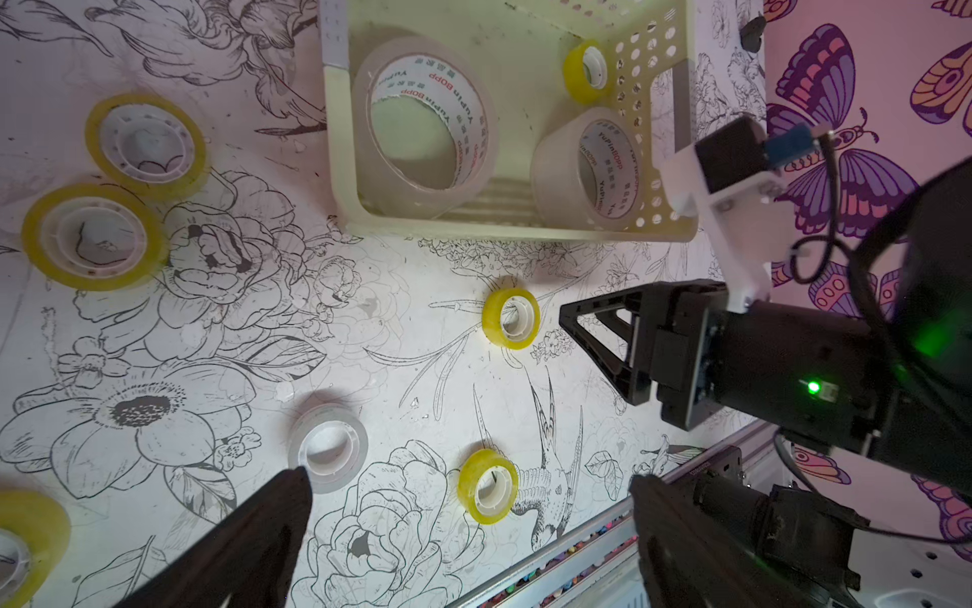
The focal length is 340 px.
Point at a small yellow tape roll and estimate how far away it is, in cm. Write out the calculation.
Location: (487, 473)
Edge pixels: (460, 469), (512, 504)
Span in the image = sqrt((512 - 460)**2 + (504 - 469)**2) = 63 px
Real span ~ 5.3 cm
Depth = focal length * real span / span in the image = 340 * 5.3 / 63 = 28.6 cm
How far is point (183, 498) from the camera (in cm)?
18.9
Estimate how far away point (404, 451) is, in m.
0.252
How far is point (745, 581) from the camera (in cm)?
6.4
